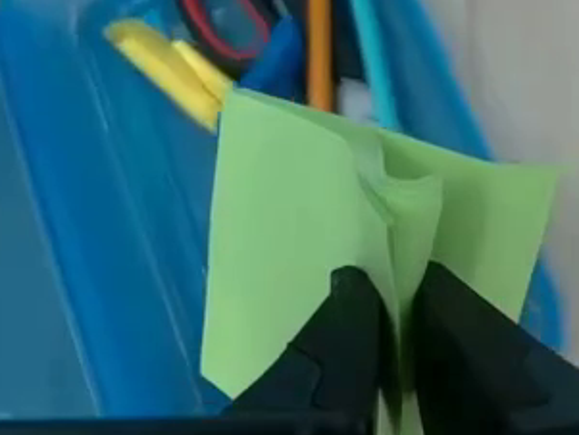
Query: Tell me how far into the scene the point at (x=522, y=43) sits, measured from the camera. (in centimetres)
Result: 21.0 cm
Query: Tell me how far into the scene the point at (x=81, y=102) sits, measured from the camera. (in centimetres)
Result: 25.9 cm
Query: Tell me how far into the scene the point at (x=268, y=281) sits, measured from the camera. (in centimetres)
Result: 12.5 cm
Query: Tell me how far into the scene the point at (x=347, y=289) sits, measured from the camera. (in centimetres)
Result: 9.8 cm
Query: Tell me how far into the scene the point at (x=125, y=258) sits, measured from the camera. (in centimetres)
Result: 24.2 cm
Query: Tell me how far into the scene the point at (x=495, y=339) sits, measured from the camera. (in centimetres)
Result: 7.5 cm
